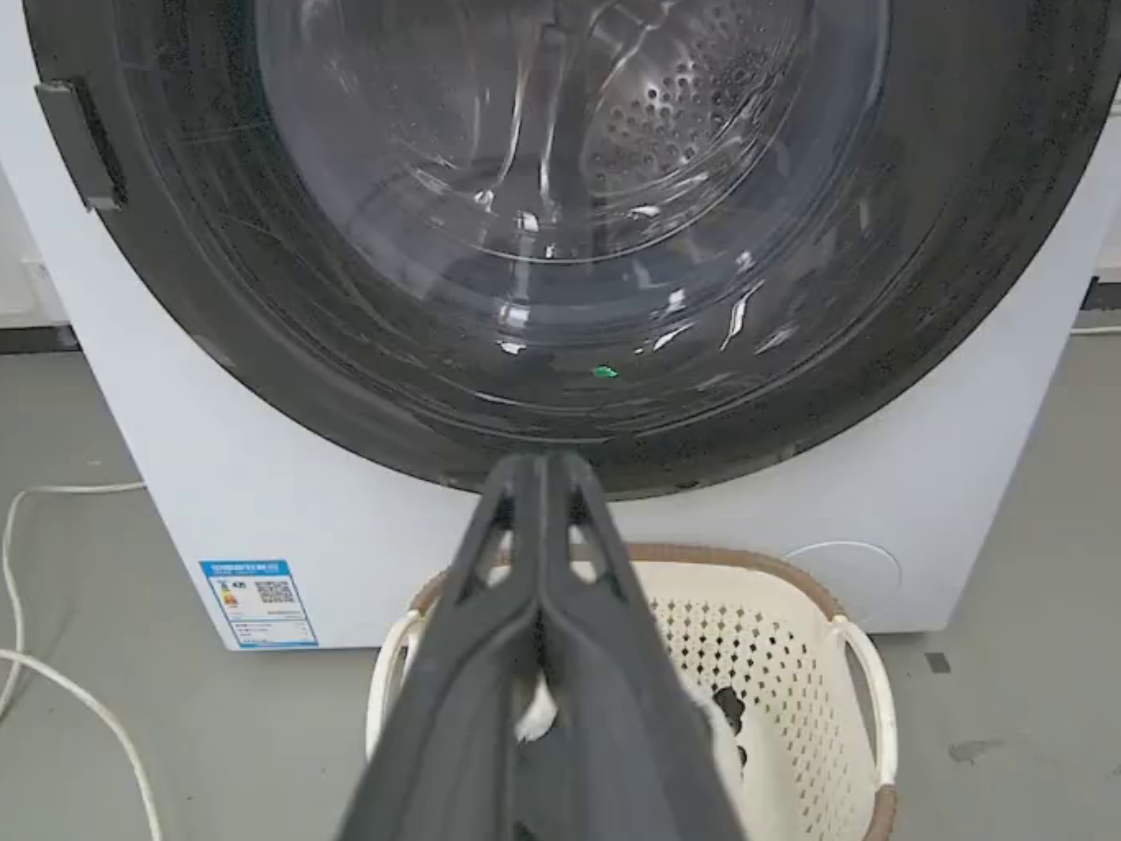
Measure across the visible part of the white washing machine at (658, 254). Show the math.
Physical span ≈ 59.3 cm
Edges: (45, 254), (1097, 254)
Apparent span = 1097 − 45 = 1052 px
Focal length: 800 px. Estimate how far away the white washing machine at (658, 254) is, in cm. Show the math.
Distance = focal length × physical span / apparent span = 800 × 59.3 / 1052 = 45.1 cm
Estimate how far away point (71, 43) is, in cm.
35.2
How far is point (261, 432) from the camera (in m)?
0.53
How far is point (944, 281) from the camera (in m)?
0.40
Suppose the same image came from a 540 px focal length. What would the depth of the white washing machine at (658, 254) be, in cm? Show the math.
Distance = focal length × physical span / apparent span = 540 × 59.3 / 1052 = 30.4 cm
